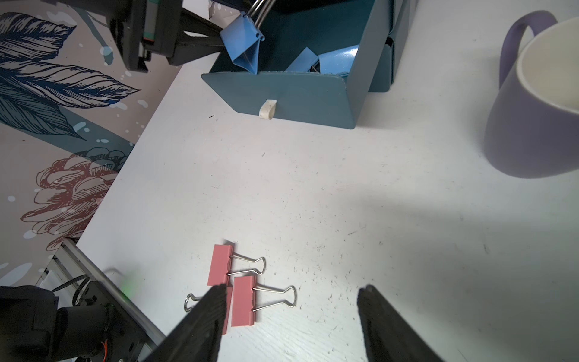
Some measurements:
**Would a gripper starting at the right edge of the image have less or more risk of hitting the mug than one at the left edge?**
more

**A tight bounding box around the mug must grow to also include the pink binder clip at (x=244, y=283). Which side edge has to be pushed outward, the left or right one?**
left

**If a photographer sorted just the mug and the pink binder clip at (x=244, y=283) into near and far layers, would the mug go in the background or the foreground?**
the foreground

